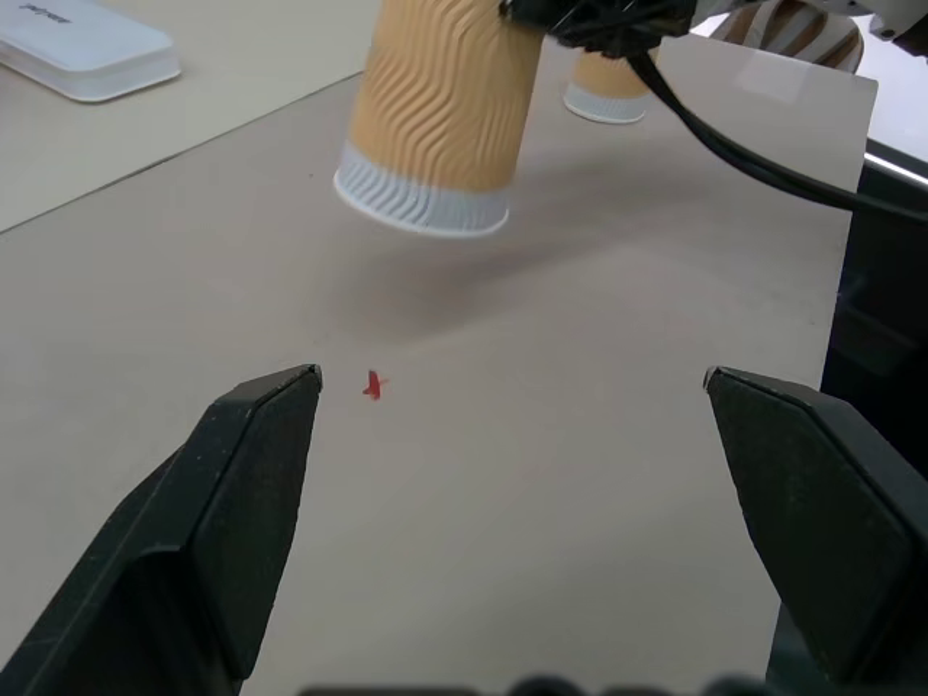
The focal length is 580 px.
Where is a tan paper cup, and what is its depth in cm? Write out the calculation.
Location: (432, 145)
Endpoints: (358, 96), (522, 129)
Size in pixels = √((522 - 358)² + (129 - 96)²) = 167 px
True size ≈ 6.4 cm
Distance = focal length · true size / size in pixels = 580 · 6.4 / 167 = 22.2 cm
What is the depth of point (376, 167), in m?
0.222
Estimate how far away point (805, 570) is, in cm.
7.5
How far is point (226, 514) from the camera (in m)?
0.065
